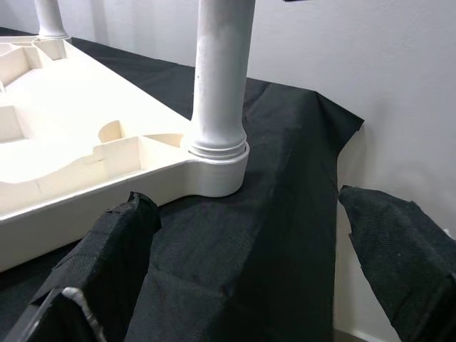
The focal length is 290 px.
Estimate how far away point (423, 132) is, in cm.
48.1
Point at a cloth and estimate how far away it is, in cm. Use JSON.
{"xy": [406, 254], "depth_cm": 7.1}
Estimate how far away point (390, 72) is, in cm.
46.6
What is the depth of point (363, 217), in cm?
8.9
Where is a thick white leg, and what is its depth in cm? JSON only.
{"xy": [217, 135], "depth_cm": 21.8}
